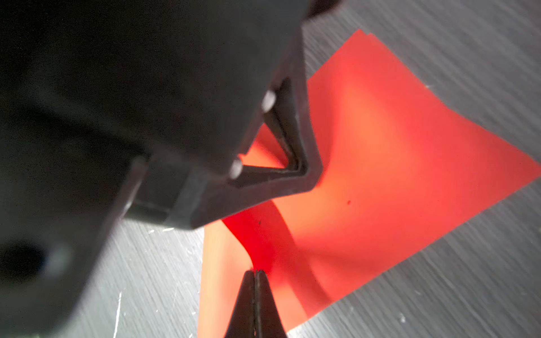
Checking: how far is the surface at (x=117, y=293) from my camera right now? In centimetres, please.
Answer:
16.1 cm
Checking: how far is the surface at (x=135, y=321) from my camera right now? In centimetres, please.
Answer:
15.4 cm
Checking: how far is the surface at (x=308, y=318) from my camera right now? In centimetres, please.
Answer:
11.2 cm
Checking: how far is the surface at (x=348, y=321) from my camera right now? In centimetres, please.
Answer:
10.5 cm
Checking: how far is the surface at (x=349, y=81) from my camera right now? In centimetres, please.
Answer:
10.4 cm
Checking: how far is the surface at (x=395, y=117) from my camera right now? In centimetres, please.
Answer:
9.8 cm
